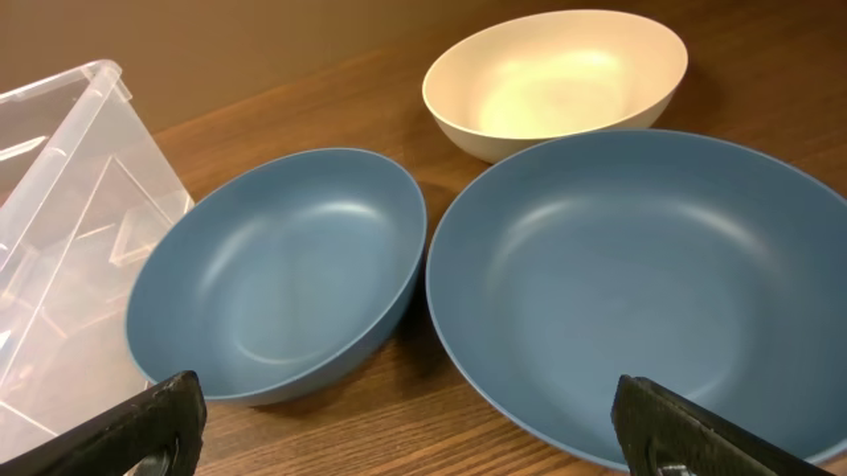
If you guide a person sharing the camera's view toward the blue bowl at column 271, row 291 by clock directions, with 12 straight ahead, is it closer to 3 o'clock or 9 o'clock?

9 o'clock

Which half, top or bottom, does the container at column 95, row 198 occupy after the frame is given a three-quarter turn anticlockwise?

Top

